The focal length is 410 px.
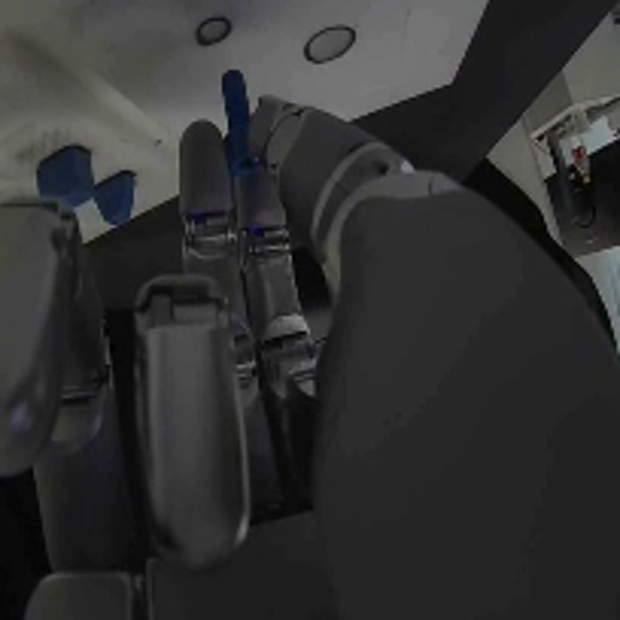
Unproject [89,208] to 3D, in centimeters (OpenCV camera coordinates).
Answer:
(-13.2, -4.6, 22.2)

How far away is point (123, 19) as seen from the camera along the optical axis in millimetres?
103

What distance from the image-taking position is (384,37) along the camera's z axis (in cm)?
16.1

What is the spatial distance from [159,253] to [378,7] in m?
0.292

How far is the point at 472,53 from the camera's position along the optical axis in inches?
8.38

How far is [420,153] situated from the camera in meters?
0.390

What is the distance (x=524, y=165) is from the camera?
140.7cm

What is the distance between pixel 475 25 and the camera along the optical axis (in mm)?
183

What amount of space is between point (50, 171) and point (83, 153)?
0.61 inches

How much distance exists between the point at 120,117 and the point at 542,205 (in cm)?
161.8

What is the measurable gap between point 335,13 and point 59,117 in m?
0.108

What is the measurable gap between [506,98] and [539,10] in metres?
0.138

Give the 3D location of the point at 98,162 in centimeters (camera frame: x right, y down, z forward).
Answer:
(-9.8, -5.2, 17.1)

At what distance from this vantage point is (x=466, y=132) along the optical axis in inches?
14.91

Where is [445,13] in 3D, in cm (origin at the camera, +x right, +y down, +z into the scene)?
(6.2, -11.1, 16.4)

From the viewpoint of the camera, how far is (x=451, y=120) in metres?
0.325

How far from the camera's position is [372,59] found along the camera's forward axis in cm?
17.5

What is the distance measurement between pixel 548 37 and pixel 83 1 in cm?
26.9
